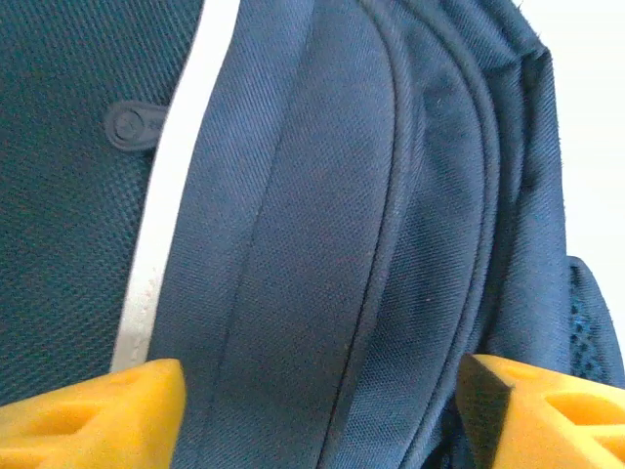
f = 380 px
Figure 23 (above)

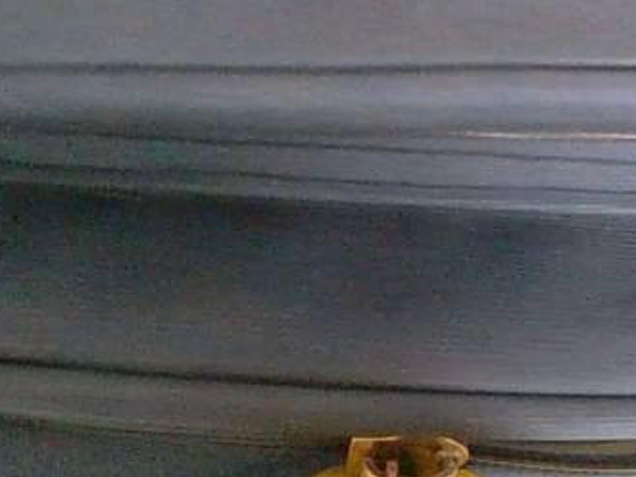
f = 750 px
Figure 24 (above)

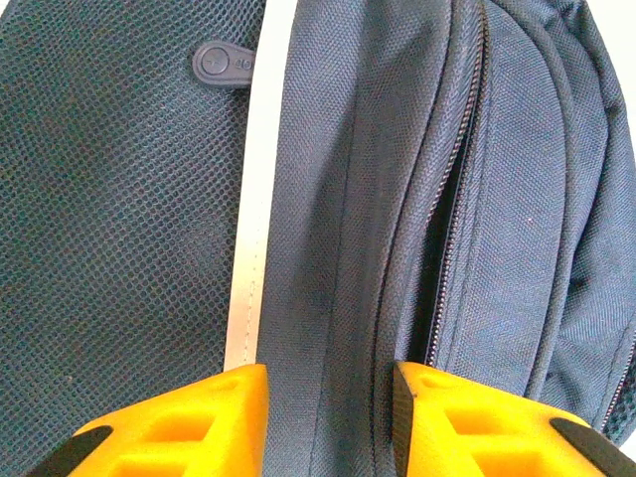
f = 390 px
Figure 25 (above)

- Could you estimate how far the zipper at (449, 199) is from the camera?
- I'd estimate 10.3 cm.
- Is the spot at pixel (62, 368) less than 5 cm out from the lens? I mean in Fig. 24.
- No.
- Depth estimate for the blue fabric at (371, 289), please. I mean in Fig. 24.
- It's 9.5 cm away.
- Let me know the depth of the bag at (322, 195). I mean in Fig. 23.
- The depth is 10.0 cm.
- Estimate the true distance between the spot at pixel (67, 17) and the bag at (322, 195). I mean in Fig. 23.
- Straight line: 7.6 cm.
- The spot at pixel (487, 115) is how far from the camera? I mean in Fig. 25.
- Roughly 10.6 cm.
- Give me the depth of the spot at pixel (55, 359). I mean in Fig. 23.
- About 9.4 cm.
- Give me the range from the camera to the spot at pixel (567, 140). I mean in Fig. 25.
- Its depth is about 12.3 cm.
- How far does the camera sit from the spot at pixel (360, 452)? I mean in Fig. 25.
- The camera is 10.1 cm from the spot at pixel (360, 452).
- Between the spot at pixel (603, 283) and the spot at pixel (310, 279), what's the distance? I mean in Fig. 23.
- They're about 13.6 cm apart.
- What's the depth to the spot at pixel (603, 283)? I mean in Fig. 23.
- The spot at pixel (603, 283) sits about 15.9 cm away.
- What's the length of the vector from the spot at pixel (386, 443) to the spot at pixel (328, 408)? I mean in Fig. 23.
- Roughly 2.4 cm.
